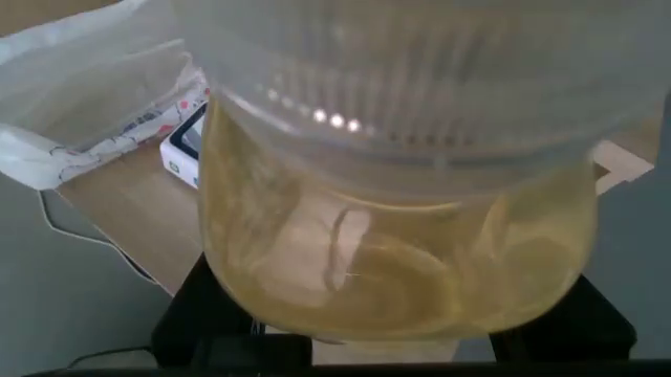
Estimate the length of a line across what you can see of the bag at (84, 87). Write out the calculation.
Physical size ≈ 19.4 cm
Opposite edges: (55, 22), (116, 156)
Size in the image = √((116 - 55)² + (156 - 22)²) = 147 px
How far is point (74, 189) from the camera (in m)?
0.51
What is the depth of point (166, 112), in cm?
60.5
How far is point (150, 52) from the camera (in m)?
0.57
